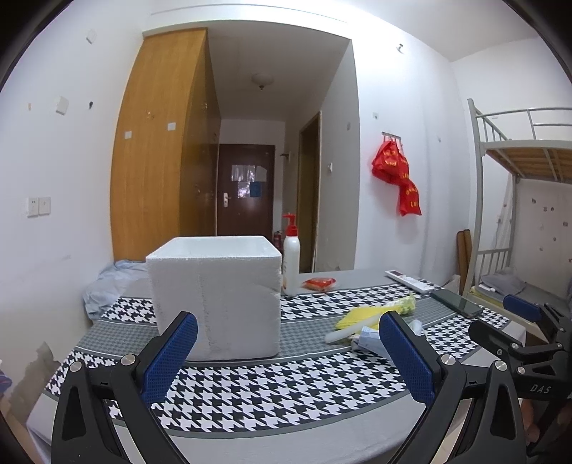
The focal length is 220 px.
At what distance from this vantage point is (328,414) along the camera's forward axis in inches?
7.83

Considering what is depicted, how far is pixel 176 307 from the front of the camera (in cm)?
25.6

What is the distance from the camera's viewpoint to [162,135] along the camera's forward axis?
1218 mm

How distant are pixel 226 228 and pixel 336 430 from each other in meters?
3.97

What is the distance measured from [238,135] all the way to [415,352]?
4.26 meters

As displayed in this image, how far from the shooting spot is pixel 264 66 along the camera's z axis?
1865 millimetres

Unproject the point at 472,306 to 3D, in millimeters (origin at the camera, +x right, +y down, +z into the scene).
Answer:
(474, 151, 403)

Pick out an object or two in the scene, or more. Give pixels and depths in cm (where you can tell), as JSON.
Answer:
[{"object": "yellow cloth", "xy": [361, 316], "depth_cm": 37.4}, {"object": "table", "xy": [250, 439]}, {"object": "pale blue face mask", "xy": [370, 339], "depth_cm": 29.5}, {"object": "white foam box", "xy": [215, 303], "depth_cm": 26.9}, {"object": "white pump bottle", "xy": [291, 264], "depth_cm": 52.5}]

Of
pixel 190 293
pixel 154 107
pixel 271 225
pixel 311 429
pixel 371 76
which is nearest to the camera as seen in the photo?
pixel 311 429

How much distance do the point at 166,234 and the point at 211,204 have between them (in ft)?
6.54

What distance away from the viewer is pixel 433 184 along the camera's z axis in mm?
1672

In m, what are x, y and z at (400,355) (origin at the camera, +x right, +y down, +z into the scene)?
(0.051, 0.049, 0.082)

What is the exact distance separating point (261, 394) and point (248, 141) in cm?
413.8

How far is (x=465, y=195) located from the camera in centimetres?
182.1

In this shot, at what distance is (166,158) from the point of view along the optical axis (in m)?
1.26

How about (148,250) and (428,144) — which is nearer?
(148,250)

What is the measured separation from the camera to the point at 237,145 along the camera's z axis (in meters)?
3.66

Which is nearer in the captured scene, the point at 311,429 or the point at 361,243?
the point at 311,429
